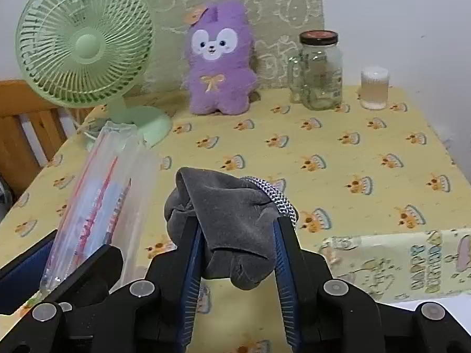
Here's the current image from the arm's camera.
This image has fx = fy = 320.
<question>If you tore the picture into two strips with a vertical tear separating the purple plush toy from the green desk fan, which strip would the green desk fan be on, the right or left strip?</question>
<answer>left</answer>
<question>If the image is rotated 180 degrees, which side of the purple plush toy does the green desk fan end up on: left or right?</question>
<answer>right</answer>
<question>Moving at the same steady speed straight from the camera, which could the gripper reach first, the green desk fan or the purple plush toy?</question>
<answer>the green desk fan</answer>
